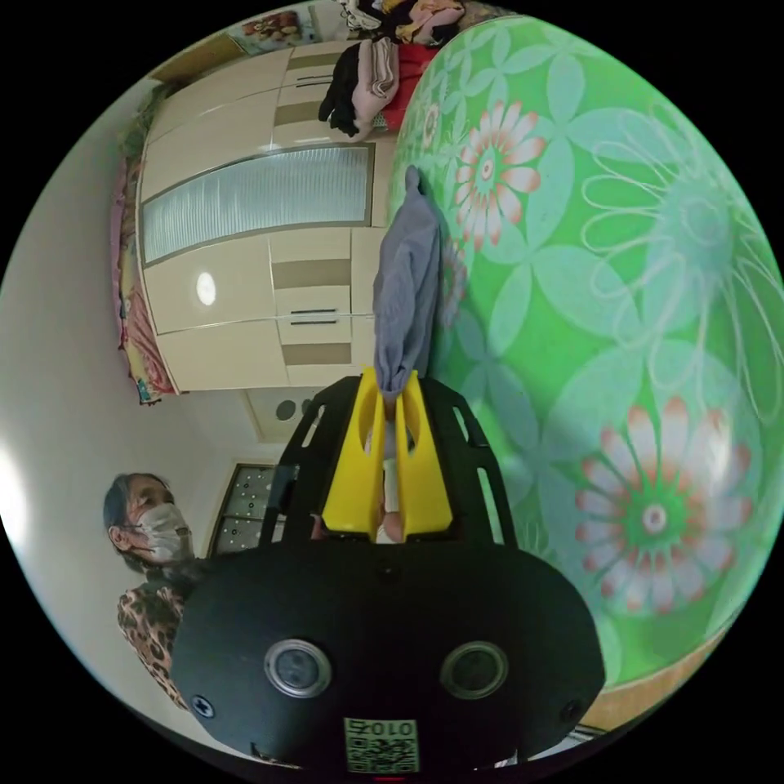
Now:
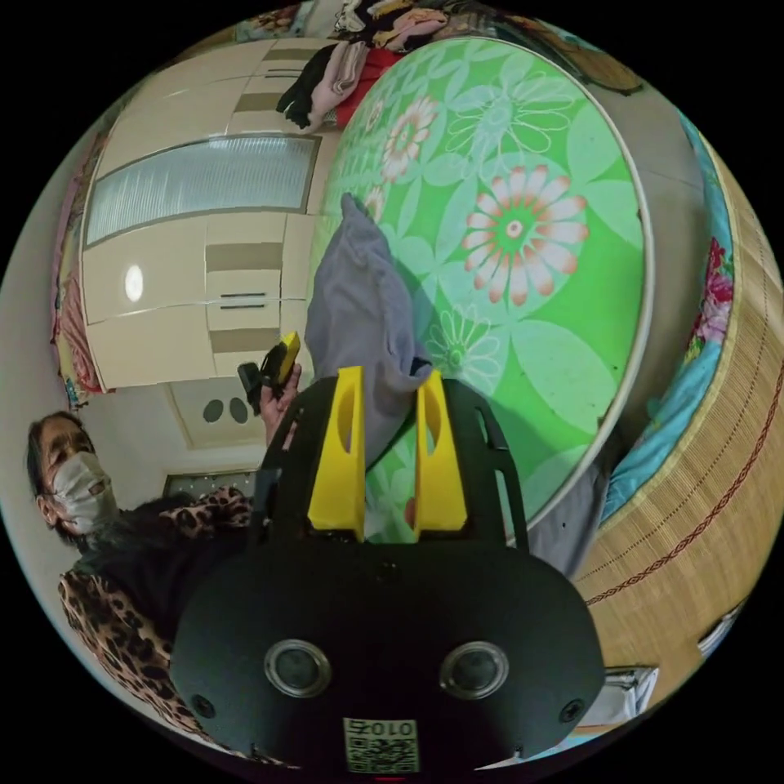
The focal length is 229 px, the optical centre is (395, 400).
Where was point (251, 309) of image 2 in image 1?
[323, 324]
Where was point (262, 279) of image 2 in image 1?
[332, 295]
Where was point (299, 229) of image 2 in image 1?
[365, 244]
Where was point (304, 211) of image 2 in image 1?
[368, 225]
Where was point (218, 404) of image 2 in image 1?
[291, 404]
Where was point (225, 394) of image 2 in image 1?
[298, 396]
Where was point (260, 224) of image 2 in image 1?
[325, 239]
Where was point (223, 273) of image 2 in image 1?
[291, 290]
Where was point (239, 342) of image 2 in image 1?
[312, 355]
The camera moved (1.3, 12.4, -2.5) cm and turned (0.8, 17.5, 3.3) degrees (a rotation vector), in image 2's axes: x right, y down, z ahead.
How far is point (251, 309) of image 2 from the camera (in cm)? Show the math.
Same point in image 1: (323, 324)
Lens distortion: too large to triangulate
Estimated depth ≈ 104.0 cm
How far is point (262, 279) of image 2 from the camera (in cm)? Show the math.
Same point in image 1: (332, 295)
Lens distortion: too large to triangulate
Estimated depth ≈ 97.9 cm
